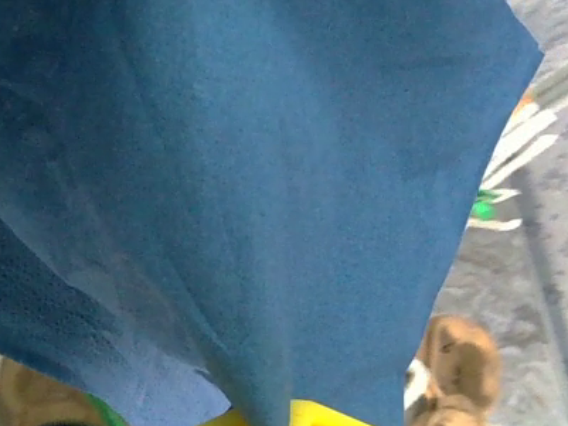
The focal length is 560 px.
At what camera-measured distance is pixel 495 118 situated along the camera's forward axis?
0.138 m

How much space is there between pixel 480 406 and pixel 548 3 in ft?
1.711

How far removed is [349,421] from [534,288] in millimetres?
833

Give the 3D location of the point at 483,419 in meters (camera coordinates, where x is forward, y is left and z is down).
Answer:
(0.605, -0.218, 0.226)

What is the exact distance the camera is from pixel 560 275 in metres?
0.887

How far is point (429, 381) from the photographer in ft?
1.964

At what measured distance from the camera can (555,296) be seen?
2.922 feet

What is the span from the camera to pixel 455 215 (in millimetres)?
140

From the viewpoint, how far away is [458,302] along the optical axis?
2.428ft

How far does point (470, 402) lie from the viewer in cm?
60.5

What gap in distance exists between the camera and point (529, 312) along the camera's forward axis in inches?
31.47

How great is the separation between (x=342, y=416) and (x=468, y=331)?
0.614 m

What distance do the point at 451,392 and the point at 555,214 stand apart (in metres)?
0.439

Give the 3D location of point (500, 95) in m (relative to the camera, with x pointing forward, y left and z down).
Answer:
(0.136, -0.053, -0.028)

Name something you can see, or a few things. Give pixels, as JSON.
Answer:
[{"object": "blue napkin", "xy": [163, 125]}]

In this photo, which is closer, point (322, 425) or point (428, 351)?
point (322, 425)
